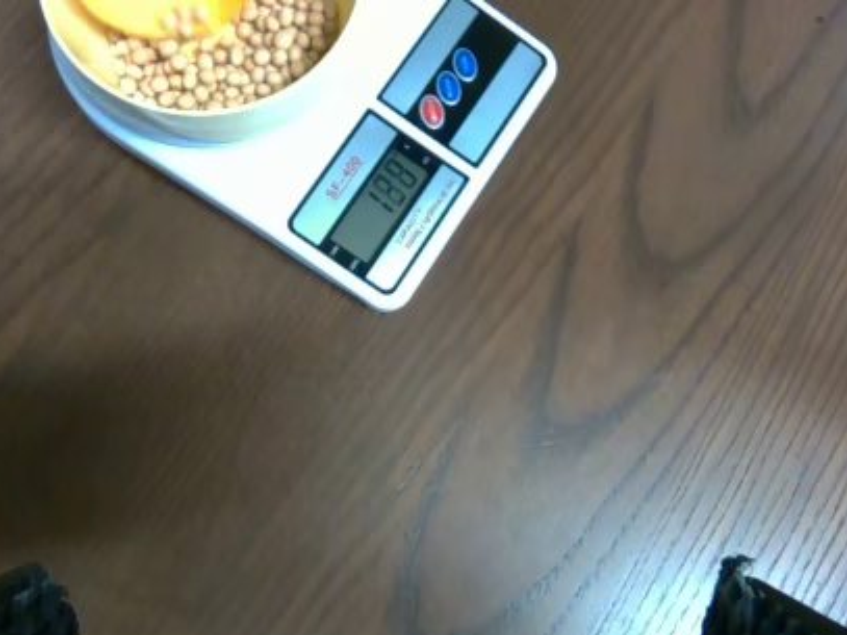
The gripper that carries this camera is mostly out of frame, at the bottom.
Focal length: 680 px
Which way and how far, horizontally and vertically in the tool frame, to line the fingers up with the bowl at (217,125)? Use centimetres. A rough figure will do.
7 centimetres to the left / 4 centimetres up
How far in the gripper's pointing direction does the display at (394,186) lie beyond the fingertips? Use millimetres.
Approximately 238 millimetres
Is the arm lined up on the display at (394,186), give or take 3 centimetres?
Yes
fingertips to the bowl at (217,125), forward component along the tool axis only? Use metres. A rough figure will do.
Approximately 0.22 metres
